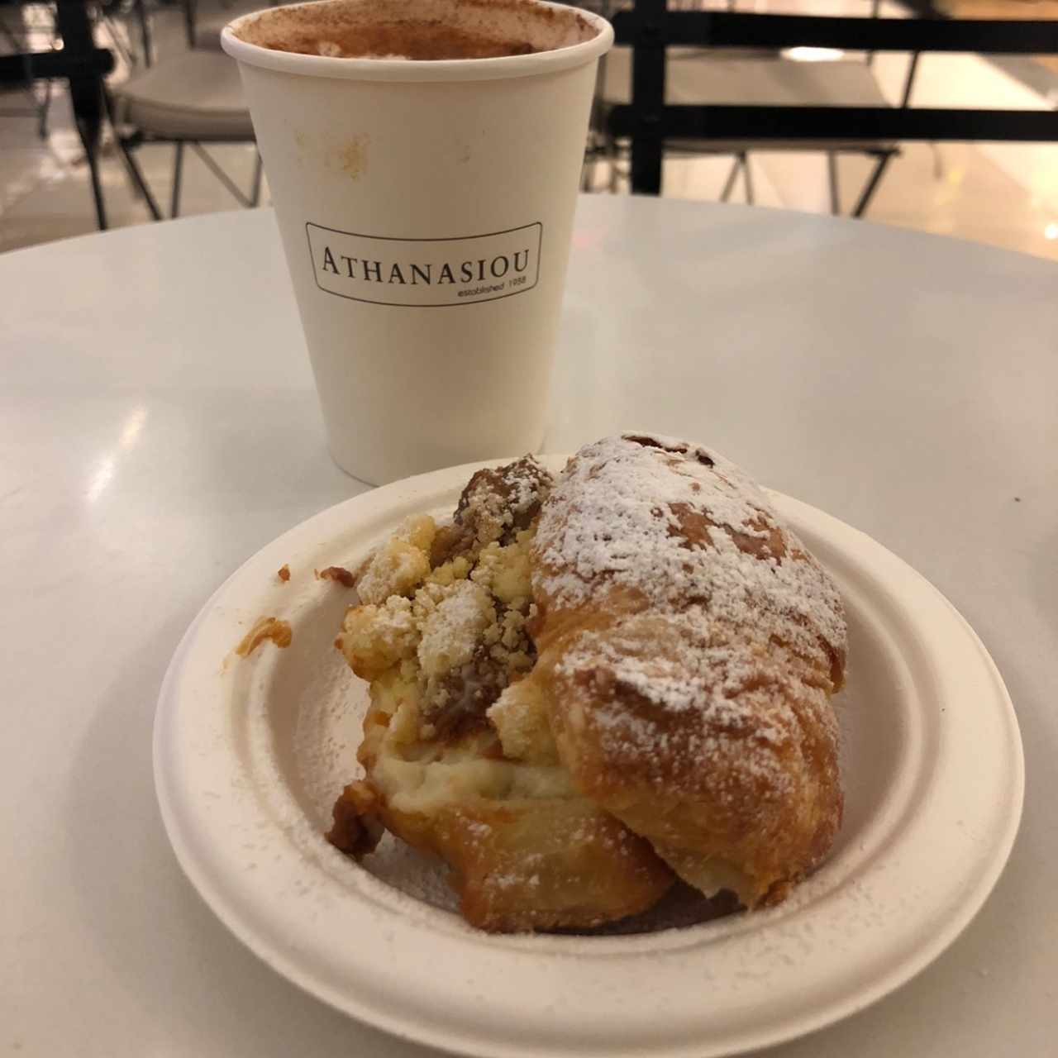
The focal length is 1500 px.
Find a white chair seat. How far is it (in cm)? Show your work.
Location: (755, 90)
Endpoints: (604, 73), (888, 105)
Size in pixels = √((888 - 604)² + (105 - 73)²) = 286 px
Actual size ≈ 35.6 cm
Depth = focal length · actual size / size in pixels = 1500 · 35.6 / 286 = 186.7 cm
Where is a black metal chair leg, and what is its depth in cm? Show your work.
Location: (95, 183)
Endpoints: (87, 136), (104, 231)
Size in pixels = √((104 - 87)² + (231 - 136)²) = 97 px
Actual size ≈ 10.9 cm
Depth = focal length · actual size / size in pixels = 1500 · 10.9 / 97 = 168.6 cm
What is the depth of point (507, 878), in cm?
57.9
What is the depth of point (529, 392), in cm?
82.7
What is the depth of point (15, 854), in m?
0.617
